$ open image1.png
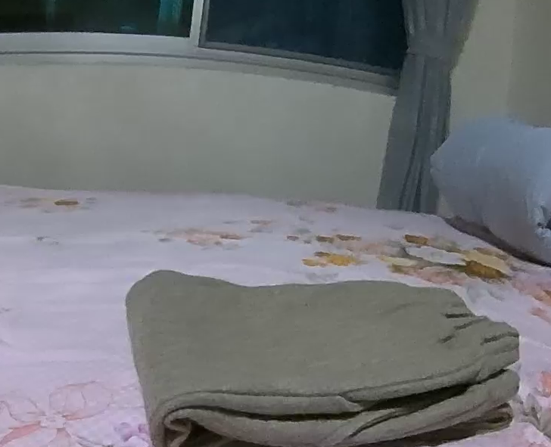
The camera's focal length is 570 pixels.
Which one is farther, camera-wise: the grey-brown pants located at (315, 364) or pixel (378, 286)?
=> Pixel (378, 286) is the farther one.
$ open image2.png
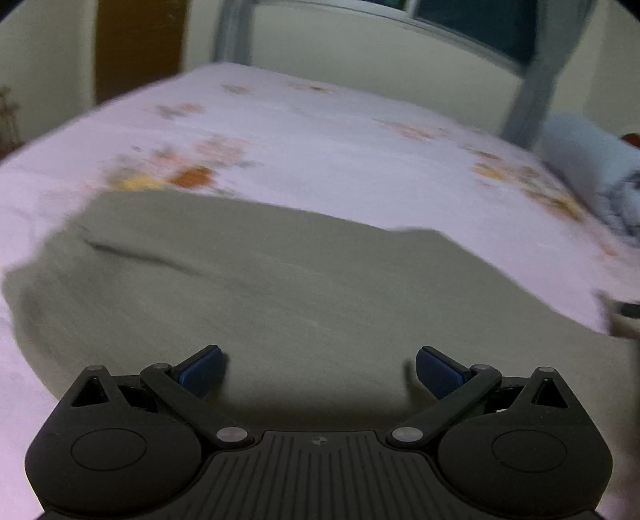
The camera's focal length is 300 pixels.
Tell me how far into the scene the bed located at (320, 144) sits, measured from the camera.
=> It's about 0.44m away.
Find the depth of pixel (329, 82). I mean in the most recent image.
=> Around 1.34m.
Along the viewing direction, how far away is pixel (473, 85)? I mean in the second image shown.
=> 1.22m or so.
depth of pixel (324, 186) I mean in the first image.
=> Around 1.98m.
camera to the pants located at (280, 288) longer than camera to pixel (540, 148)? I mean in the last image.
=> no
